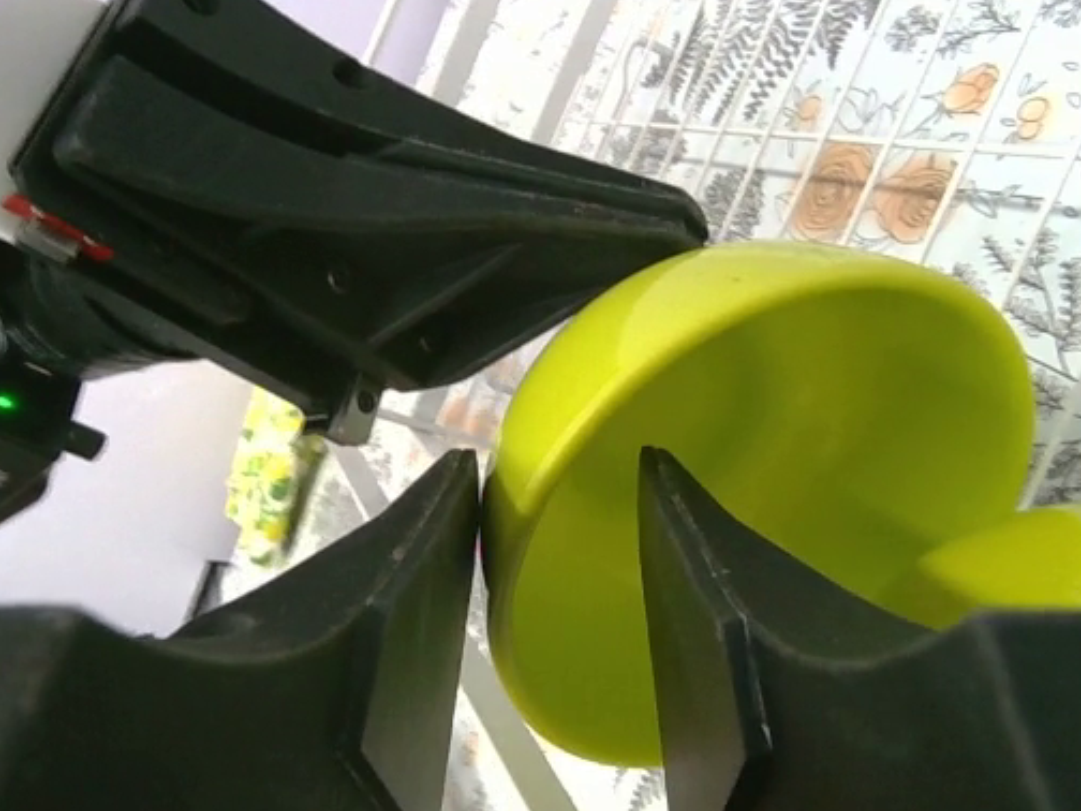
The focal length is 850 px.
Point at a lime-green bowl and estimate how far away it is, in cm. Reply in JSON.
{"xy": [837, 391], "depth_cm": 17.9}
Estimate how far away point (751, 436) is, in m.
0.19
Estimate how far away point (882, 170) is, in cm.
29.2
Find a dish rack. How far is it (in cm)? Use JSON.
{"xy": [957, 54], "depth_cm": 27.9}
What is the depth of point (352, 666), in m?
0.07
